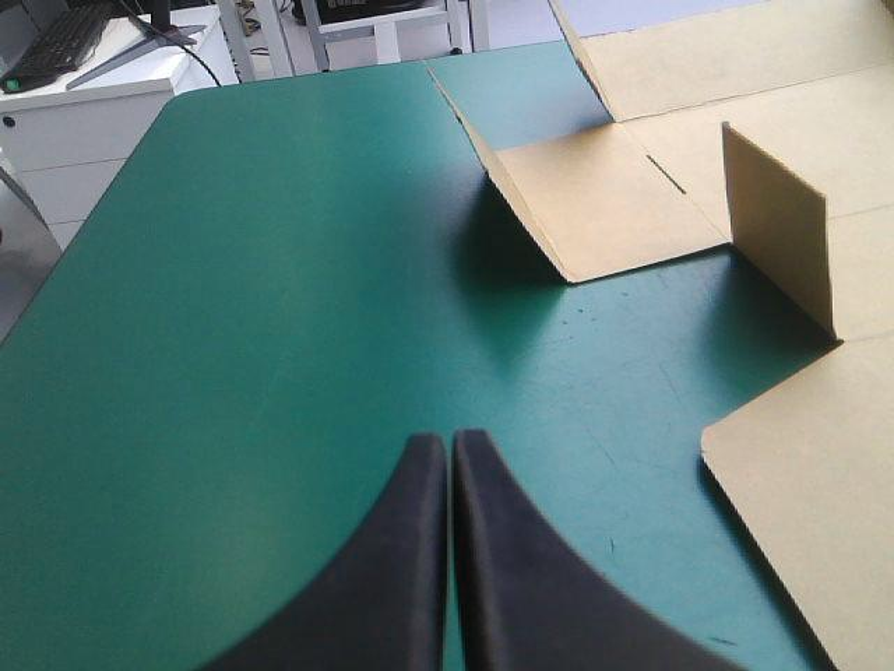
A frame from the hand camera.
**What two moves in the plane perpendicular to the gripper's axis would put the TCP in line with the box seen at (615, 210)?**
120 millimeters right, 37 millimeters down

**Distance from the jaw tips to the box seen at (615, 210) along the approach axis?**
359 millimeters

